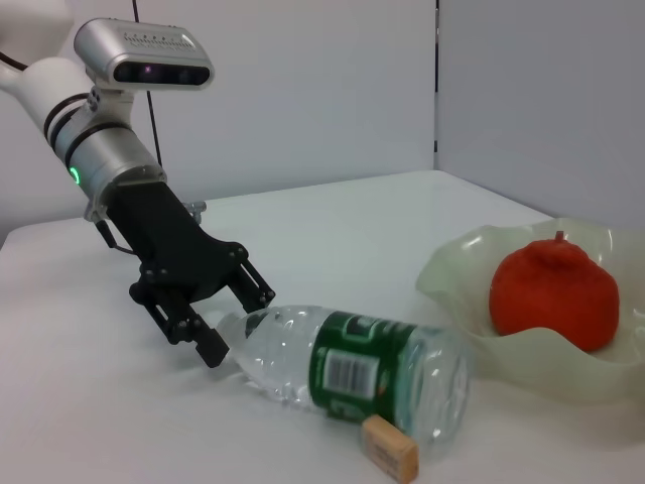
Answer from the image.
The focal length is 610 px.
| length (the bottle) | 14.9cm. |
| the bottle real width | 6.2cm. |
| depth reading for the bottle | 34.5cm. |
